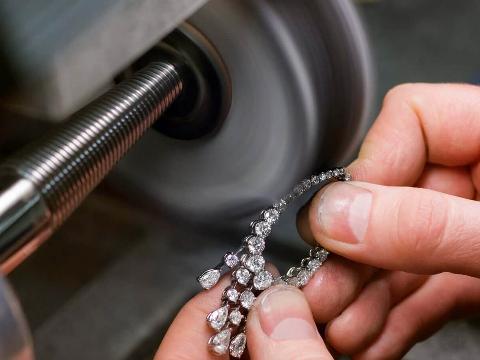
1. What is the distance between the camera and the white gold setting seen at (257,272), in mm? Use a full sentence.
Measured from the camera, the white gold setting seen at (257,272) is 336 millimeters away.
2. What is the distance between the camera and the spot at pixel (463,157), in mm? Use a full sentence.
Measured from the camera, the spot at pixel (463,157) is 387 millimeters away.
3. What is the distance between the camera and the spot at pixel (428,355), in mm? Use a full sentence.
Measured from the camera, the spot at pixel (428,355) is 427 millimeters away.
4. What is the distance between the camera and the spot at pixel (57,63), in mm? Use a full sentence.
Measured from the camera, the spot at pixel (57,63) is 276 millimeters away.
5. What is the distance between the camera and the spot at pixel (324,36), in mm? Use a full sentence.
Measured from the camera, the spot at pixel (324,36) is 364 millimeters away.
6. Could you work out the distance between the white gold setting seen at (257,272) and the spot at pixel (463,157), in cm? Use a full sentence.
A straight line from the white gold setting seen at (257,272) to the spot at pixel (463,157) would be 9.3 centimeters long.
